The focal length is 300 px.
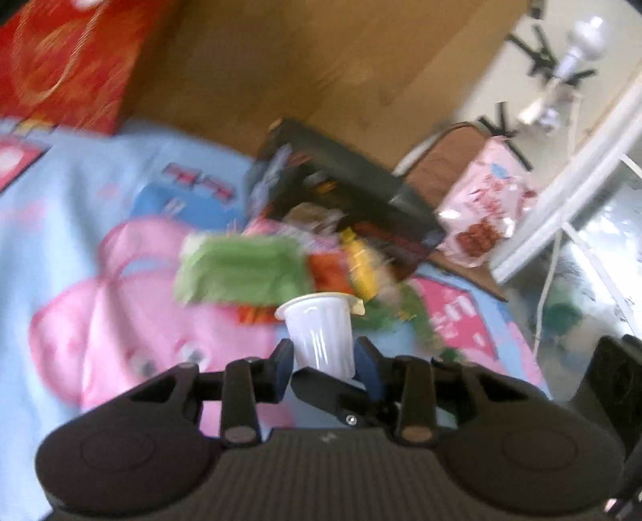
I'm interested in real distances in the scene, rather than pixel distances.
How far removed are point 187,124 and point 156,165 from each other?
0.437 feet

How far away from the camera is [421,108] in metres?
0.385

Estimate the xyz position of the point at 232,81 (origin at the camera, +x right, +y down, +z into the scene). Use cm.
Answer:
(-12.3, -24.9, 31.0)

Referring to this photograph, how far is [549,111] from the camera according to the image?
0.350 meters

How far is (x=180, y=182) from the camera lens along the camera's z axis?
0.786 ft

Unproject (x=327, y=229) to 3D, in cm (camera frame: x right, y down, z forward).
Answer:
(-0.1, -4.2, 26.6)

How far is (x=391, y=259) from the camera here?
1.032ft

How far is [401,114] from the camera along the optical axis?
39.3 cm

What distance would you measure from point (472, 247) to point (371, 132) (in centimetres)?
27.2

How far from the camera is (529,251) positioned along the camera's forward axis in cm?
64.9

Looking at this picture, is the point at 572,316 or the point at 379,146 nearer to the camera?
the point at 379,146

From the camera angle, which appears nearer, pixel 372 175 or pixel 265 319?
pixel 265 319

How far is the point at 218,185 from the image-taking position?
27.3 cm

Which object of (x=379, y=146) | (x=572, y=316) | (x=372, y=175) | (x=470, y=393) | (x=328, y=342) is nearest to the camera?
(x=470, y=393)

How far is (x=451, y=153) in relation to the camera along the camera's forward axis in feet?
1.492

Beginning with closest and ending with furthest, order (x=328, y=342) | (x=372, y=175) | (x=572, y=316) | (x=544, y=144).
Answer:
1. (x=328, y=342)
2. (x=372, y=175)
3. (x=544, y=144)
4. (x=572, y=316)

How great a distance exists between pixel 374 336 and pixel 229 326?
0.127m

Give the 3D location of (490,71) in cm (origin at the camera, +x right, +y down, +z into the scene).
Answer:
(26.6, -33.7, 35.2)

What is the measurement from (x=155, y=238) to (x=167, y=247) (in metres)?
0.012

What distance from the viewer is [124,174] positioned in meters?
0.203

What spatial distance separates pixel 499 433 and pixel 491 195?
0.474 metres

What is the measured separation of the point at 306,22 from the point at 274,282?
323mm

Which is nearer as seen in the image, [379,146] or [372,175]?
[372,175]
